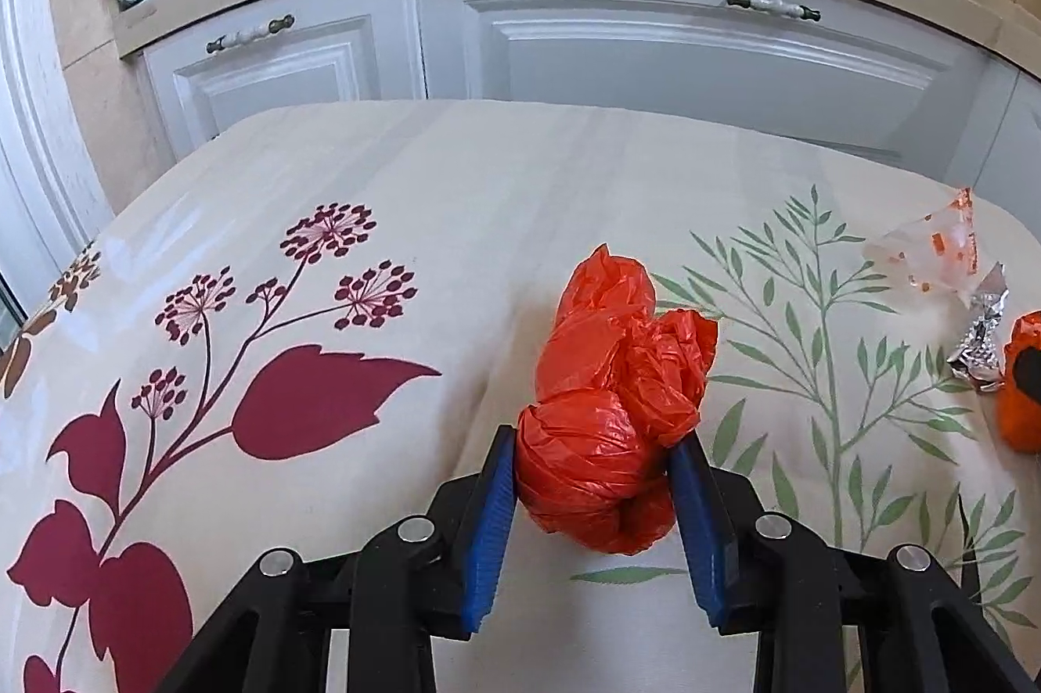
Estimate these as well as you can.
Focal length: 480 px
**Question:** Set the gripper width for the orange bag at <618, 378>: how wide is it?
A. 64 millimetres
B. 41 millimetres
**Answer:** B

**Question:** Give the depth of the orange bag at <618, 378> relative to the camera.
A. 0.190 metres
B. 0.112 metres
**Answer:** B

